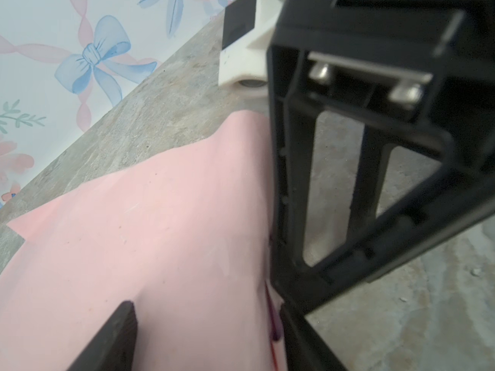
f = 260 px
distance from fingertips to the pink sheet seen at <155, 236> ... 3.6 cm
